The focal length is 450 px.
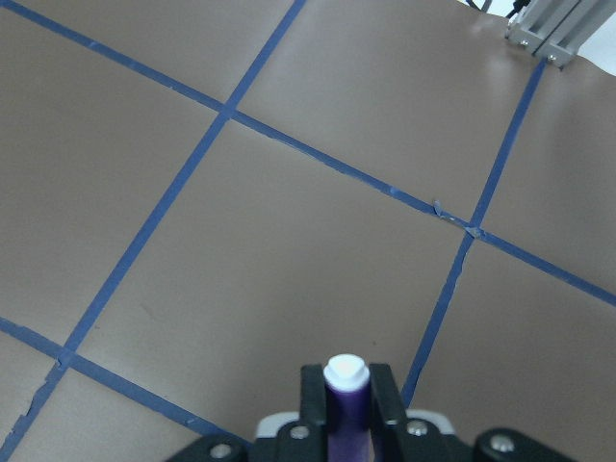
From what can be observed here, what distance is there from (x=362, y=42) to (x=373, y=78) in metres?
0.043

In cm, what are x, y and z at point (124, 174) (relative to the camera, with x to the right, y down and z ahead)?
(-15.7, -4.9, 37.7)

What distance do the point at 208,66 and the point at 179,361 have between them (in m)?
0.265

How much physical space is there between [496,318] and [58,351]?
1.134 ft

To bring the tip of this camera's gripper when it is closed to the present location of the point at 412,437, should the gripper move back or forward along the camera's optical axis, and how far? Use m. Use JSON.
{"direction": "back", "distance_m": 0.050}

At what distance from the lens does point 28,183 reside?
0.365 meters

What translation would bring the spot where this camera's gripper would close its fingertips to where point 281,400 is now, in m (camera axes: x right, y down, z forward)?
(-0.034, 0.069, 0.176)

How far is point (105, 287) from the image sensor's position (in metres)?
0.347

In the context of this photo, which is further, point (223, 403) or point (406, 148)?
point (406, 148)

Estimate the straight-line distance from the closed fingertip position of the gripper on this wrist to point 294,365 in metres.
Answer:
0.192

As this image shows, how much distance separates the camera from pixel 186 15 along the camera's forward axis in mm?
433

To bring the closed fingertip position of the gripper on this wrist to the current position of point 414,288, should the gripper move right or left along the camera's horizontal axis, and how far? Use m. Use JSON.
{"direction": "right", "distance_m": 0.075}

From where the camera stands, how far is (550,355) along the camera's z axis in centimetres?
37.0

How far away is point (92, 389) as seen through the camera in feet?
1.064

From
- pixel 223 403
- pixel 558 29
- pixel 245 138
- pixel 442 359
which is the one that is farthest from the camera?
pixel 558 29

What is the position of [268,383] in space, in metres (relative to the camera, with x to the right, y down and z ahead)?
(-0.032, 0.114, 0.339)

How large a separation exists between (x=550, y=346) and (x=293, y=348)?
0.215m

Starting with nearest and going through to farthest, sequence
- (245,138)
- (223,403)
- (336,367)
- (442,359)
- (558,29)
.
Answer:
(336,367) → (223,403) → (442,359) → (245,138) → (558,29)

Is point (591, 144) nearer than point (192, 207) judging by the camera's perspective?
No

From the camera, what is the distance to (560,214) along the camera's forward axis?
41.2cm

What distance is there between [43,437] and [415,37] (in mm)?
475

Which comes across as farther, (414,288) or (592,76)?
(592,76)

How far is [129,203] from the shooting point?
37.0 cm

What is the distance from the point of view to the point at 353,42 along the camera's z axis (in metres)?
0.445

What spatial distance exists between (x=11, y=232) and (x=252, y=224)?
0.190m

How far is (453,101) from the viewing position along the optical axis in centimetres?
43.7

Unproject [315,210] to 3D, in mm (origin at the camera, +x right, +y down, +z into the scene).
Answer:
(4, -19, 386)
